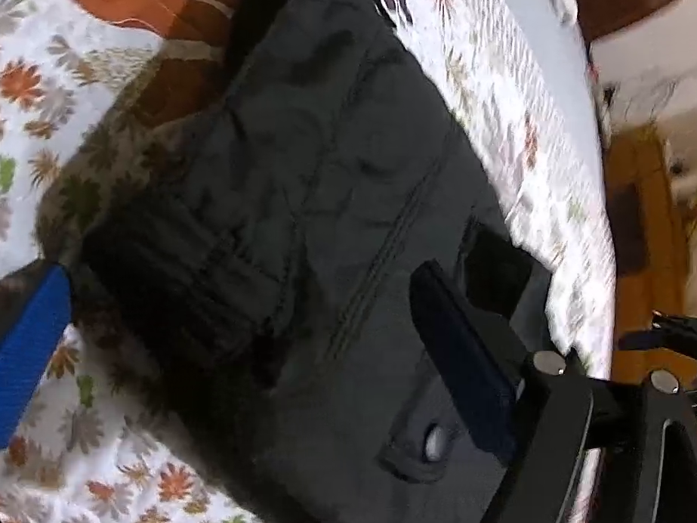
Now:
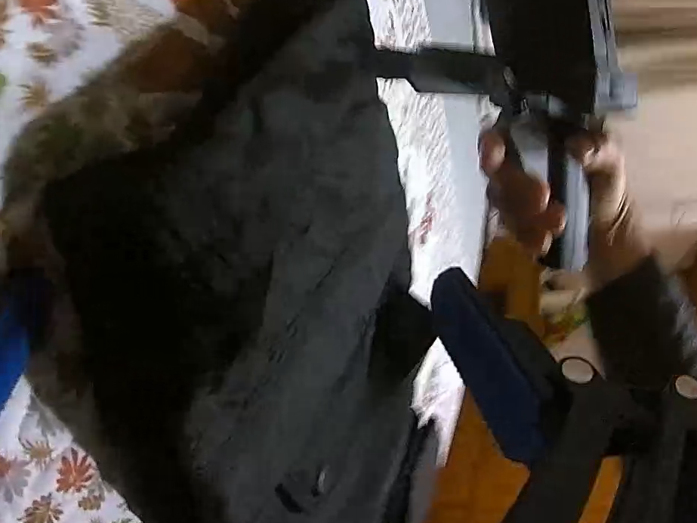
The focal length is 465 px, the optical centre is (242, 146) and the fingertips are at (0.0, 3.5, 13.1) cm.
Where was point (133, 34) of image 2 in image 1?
[125, 79]
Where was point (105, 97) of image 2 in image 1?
[112, 146]
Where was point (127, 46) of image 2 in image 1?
[122, 92]
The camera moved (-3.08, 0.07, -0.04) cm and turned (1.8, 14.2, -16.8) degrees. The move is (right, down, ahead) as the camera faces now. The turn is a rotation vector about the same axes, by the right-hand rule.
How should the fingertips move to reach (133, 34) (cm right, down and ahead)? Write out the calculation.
Match in image 1: (125, 79)
Lens distortion: small
Corrected for the turn = (125, 79) rotated by (-1.8, -14.2, 16.8) degrees = (20, 37)
Disparity in x = 20 - 133 = -113 px
Pixels from centre = 20 - 242 = -222 px
Depth = (focal length × move right - pixels from centre × move ahead) / disparity = (465 × (-3.08) - (-222) × (-0.04)) / (-113) = (-1432.2 - 8.88) / (-113) = -1441.08 / (-113) = 12.8 cm
Right of the camera ≈ -3.1 cm
Down from the camera ≈ -3.2 cm
Offset = (right, down, depth) - fingertips = (-3.1, -3.2, 12.8) - (0.0, 3.5, 13.1) = (-3.1, -6.7, -0.3) cm
Would closing now pinch that exact spot? no
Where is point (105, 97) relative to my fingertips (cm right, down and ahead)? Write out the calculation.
Match in image 1: (112, 146)
Lens distortion: small
Corrected for the turn = (112, 146) rotated by (-1.8, -14.2, 16.8) degrees = (-18, 102)
Disparity in x = -18 - 105 = -123 px
Pixels from centre = -18 - 242 = -260 px
Depth = (focal length × move right - pixels from centre × move ahead) / disparity = (465 × (-3.08) - (-260) × (-0.04)) / (-123) = (-1432.2 - 10.4) / (-123) = -1442.6 / (-123) = 11.7 cm
Right of the camera ≈ -3.6 cm
Down from the camera ≈ -1.3 cm
Offset = (right, down, depth) - fingertips = (-3.6, -1.3, 11.7) - (0.0, 3.5, 13.1) = (-3.6, -4.8, -1.4) cm
Would closing now pinch that exact spot? no
